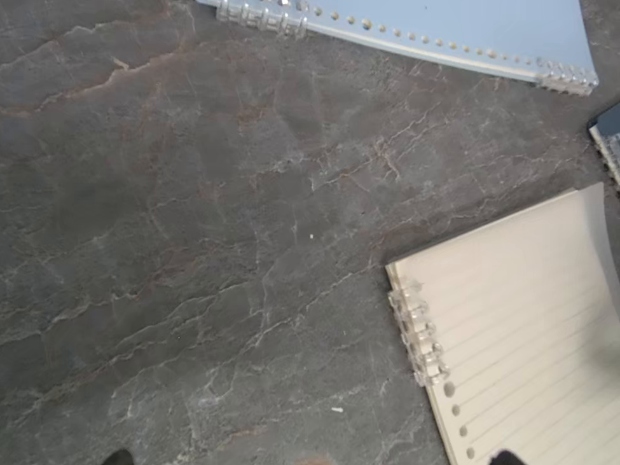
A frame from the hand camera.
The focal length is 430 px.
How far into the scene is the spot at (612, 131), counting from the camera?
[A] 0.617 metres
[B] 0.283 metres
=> B
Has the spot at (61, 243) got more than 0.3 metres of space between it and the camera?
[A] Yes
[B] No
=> B
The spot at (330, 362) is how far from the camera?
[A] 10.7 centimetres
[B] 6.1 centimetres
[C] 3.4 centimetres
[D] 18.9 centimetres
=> D
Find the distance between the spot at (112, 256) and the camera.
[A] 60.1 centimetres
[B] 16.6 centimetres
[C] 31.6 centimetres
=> B
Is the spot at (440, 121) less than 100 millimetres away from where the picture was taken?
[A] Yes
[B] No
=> B
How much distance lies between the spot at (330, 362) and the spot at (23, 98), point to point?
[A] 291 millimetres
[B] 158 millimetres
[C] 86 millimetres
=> B
